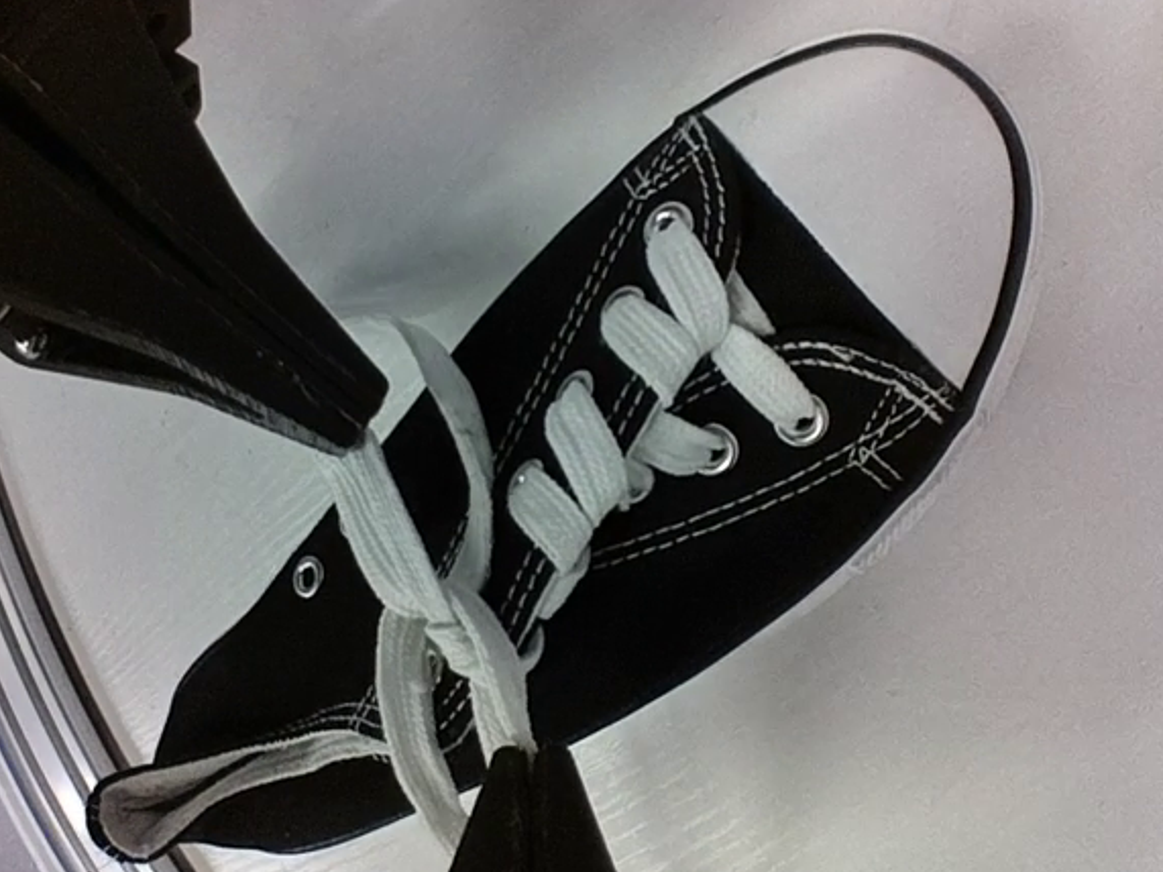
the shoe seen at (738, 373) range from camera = 0.111 m
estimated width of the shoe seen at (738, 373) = 0.078 m
